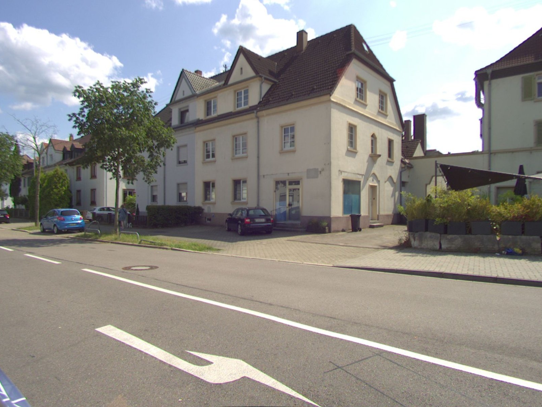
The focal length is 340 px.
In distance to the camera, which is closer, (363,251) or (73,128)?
(363,251)

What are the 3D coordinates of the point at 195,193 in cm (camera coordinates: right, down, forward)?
(-584, -78, 2581)

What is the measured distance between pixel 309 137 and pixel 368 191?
5.63 m

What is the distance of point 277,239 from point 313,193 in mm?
4287

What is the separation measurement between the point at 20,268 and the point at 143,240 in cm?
721

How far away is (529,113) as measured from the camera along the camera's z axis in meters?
22.8

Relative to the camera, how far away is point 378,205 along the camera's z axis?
899 inches

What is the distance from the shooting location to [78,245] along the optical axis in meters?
14.3

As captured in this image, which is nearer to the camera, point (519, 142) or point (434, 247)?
point (434, 247)

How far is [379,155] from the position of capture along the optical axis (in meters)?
21.9

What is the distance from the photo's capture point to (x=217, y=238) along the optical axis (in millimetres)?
16730

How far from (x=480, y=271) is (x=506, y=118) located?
2051 cm

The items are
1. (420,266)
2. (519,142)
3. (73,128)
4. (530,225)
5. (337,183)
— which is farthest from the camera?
(519,142)

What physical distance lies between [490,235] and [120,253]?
1209 cm

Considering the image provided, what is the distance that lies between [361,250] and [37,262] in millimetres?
10154

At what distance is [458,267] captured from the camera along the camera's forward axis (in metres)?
8.31

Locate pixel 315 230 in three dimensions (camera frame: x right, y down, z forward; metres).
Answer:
(2.35, 1.39, 18.03)

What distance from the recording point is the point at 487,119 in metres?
24.1

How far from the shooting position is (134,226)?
25.7 m

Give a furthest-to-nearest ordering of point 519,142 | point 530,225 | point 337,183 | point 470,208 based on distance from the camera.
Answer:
point 519,142
point 337,183
point 470,208
point 530,225

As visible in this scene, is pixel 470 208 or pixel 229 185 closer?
pixel 470 208

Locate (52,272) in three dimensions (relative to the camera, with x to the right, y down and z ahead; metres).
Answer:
(-4.98, 1.52, 7.53)

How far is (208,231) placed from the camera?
2071 cm
